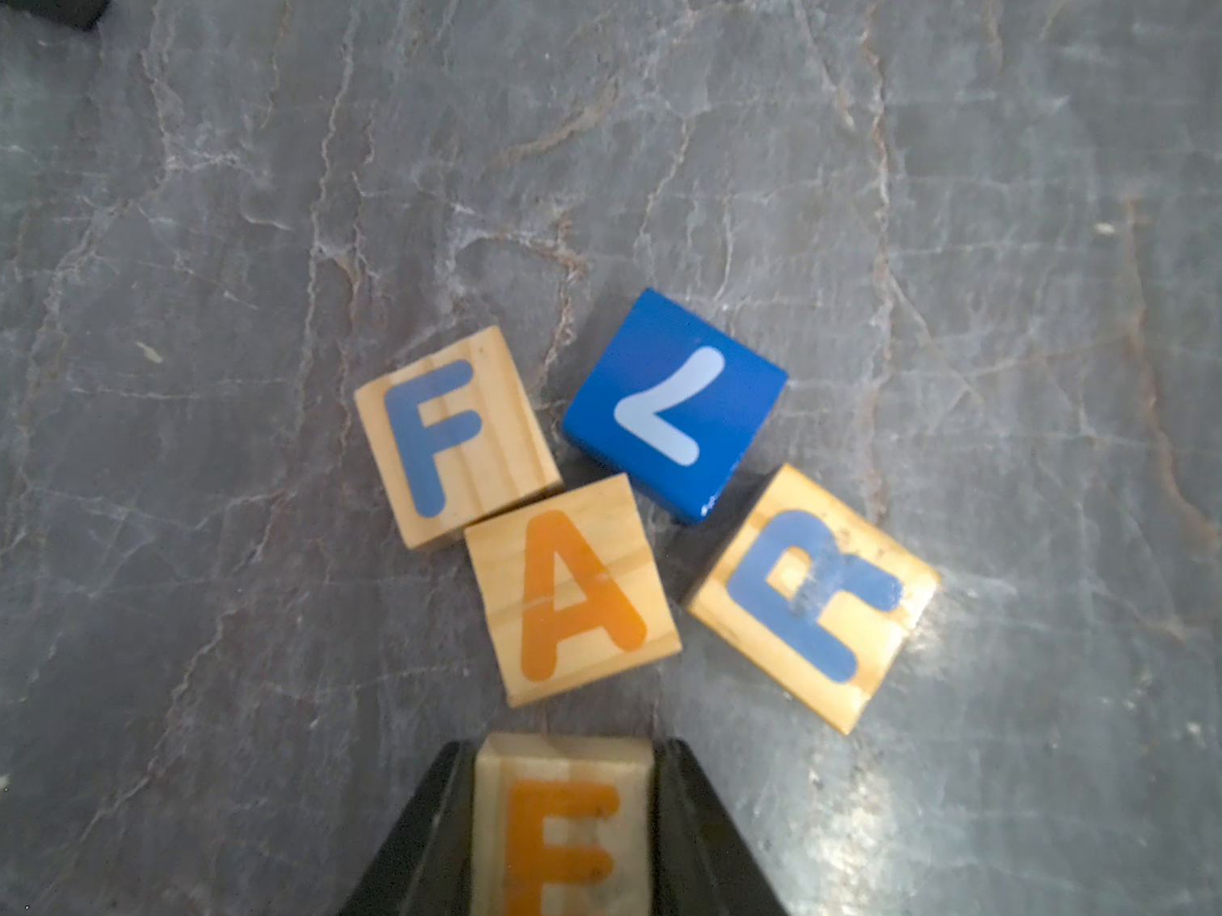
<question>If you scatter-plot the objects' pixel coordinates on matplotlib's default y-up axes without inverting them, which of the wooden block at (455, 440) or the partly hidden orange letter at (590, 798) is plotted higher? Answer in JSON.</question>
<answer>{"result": "the partly hidden orange letter"}</answer>
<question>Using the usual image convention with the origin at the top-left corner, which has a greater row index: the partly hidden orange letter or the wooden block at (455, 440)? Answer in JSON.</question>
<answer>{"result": "the partly hidden orange letter"}</answer>
